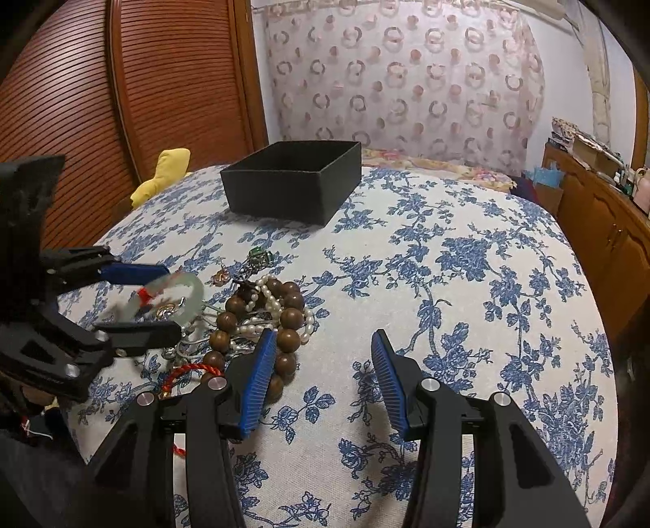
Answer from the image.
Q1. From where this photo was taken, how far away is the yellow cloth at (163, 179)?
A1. The camera is 0.574 m from the yellow cloth at (163, 179).

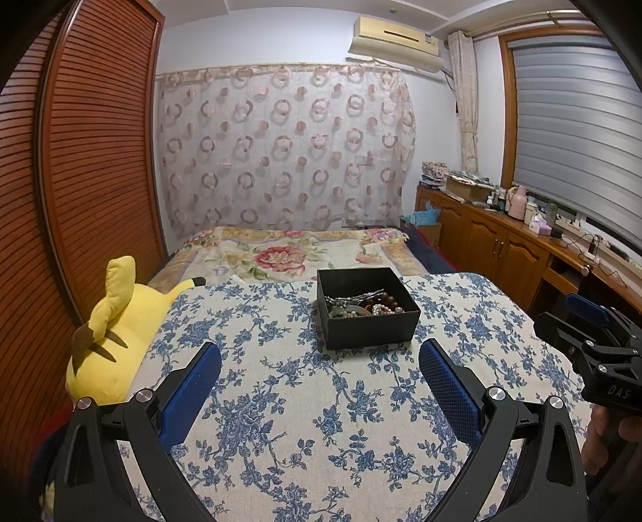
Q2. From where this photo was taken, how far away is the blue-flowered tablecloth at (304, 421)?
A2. The camera is 0.228 m from the blue-flowered tablecloth at (304, 421).

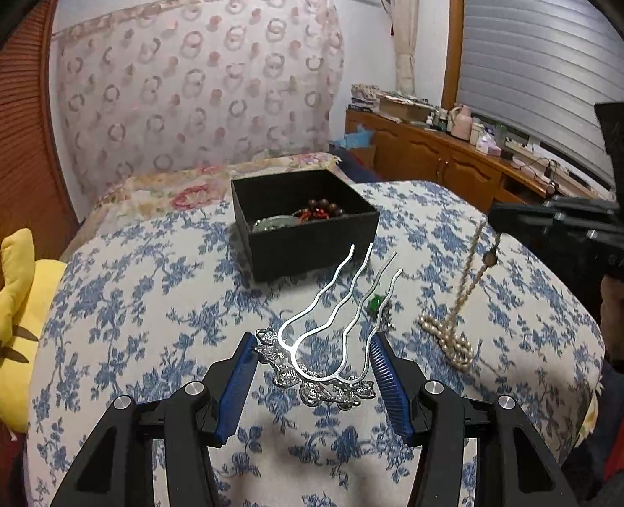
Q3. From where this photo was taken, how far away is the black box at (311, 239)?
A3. The camera is 0.231 m from the black box at (311, 239).

